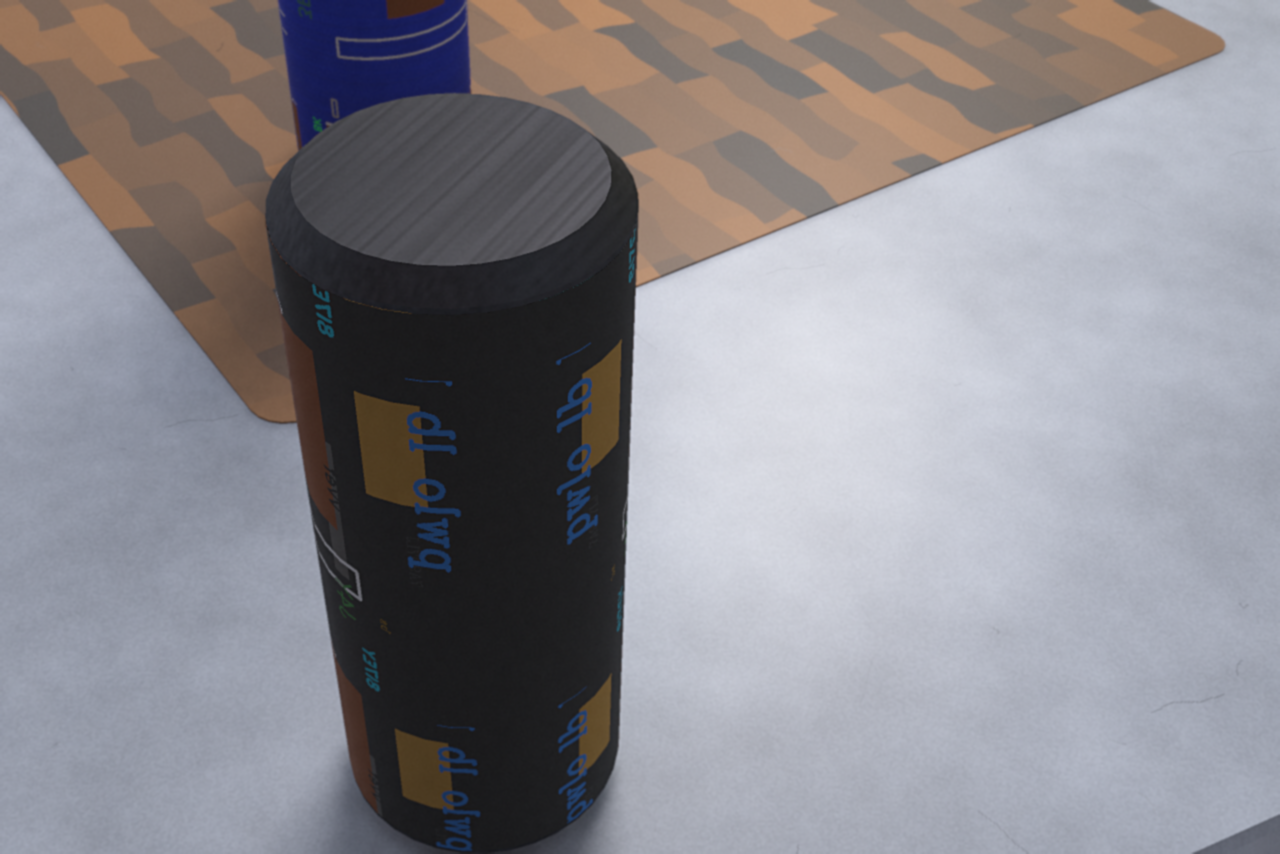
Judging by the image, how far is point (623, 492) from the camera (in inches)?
9.70

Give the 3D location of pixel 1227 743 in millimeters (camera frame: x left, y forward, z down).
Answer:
(-120, 311, 65)

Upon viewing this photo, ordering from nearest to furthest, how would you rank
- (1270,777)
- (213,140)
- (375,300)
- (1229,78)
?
(375,300), (1270,777), (213,140), (1229,78)

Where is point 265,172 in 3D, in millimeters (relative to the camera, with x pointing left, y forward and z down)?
(113, 458, -77)

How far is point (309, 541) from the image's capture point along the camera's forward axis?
1.132 feet

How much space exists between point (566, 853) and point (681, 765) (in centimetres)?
3.0

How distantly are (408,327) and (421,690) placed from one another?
76 millimetres

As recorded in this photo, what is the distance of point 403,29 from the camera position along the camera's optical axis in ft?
1.357

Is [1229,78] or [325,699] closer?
[325,699]

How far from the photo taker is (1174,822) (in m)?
0.296

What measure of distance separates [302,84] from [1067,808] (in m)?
0.282

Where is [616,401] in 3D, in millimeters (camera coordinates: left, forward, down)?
(4, 228, -4)

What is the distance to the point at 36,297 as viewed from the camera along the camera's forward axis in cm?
40.9

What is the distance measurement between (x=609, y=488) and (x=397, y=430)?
0.040m

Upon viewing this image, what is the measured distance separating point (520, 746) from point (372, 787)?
3.6 cm

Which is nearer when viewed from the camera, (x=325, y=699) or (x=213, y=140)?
(x=325, y=699)

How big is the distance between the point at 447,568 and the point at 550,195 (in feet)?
0.194

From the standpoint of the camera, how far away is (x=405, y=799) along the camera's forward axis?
0.902 ft

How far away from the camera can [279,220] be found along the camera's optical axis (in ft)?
0.685

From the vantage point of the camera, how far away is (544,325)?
0.204 m

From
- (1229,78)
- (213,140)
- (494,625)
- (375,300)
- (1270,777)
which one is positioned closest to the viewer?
(375,300)

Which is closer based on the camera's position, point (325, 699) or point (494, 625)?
point (494, 625)

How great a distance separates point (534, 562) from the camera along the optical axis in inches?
9.20
